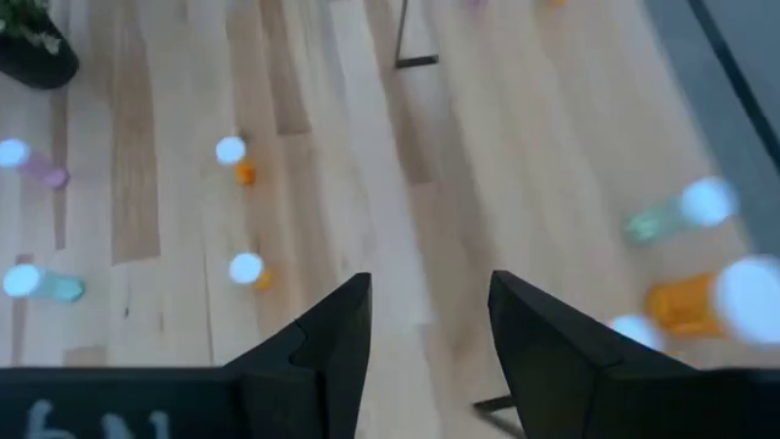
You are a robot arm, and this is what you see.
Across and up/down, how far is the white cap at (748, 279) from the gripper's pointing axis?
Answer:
Right 18.5 cm, down 5.1 cm.
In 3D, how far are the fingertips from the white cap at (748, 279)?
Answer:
About 21.5 cm.
